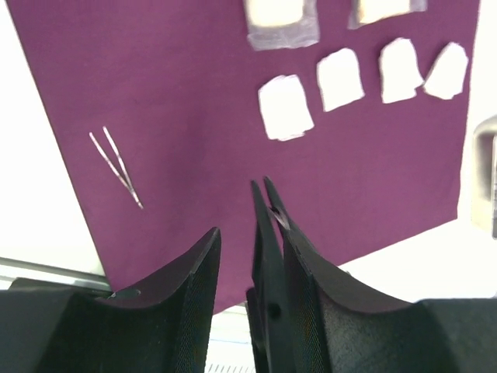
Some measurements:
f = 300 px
After a 500 mm push forward along its pointing axis, is the end effector still shy of the purple cloth at pixel x=168, y=73?
(A) No (B) Yes
Answer: (A) No
For the tweezers at pixel x=125, y=180, what's the left/right correction for the gripper?
(A) 147 mm right (B) 147 mm left
Answer: (B) 147 mm left
How far is the purple cloth at pixel x=168, y=73 displaced sideways from the gripper fingers?
(A) 94 mm right (B) 94 mm left
Answer: (B) 94 mm left
